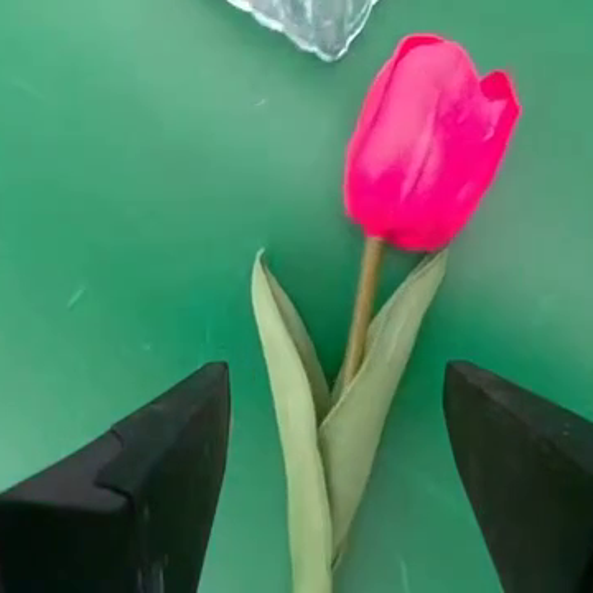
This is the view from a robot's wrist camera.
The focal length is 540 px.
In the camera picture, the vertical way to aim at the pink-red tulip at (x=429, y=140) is up.
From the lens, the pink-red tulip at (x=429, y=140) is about 4.4 inches away.
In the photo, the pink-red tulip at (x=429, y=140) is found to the right of the gripper.
